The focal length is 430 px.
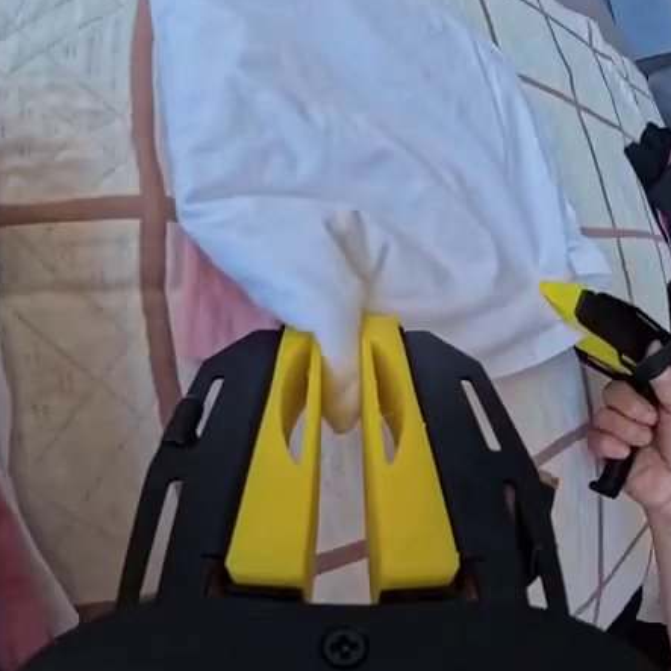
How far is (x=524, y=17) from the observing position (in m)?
0.44

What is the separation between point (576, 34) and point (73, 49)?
0.75 m

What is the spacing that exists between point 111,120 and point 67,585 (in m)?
0.21

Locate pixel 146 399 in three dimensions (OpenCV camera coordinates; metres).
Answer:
(-0.081, 0.028, 0.172)

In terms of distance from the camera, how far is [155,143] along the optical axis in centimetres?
18.2

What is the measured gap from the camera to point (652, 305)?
481 millimetres

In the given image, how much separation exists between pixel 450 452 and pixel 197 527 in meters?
0.05

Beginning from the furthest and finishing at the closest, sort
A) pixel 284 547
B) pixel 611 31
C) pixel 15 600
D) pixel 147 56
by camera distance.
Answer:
pixel 611 31 > pixel 147 56 > pixel 15 600 > pixel 284 547

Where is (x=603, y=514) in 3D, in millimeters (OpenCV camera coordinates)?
(262, 175, 348)

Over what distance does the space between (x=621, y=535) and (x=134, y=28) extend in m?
0.60

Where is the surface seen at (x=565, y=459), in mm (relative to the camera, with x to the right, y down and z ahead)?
(194, 105, 320)

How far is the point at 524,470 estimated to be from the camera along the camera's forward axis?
0.254 feet

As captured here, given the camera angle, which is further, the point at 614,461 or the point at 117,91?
the point at 614,461

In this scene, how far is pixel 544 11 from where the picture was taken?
1.598 feet

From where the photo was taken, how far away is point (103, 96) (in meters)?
0.17

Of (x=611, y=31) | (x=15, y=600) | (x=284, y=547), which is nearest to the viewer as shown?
(x=284, y=547)

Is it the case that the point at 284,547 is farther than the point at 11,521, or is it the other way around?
the point at 11,521

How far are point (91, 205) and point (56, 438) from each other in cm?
10.2

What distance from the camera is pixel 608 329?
0.811 ft

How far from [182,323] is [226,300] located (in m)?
0.02

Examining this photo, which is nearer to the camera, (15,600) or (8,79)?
(15,600)

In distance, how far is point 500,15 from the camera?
0.40m

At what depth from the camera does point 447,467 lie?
7.9 centimetres
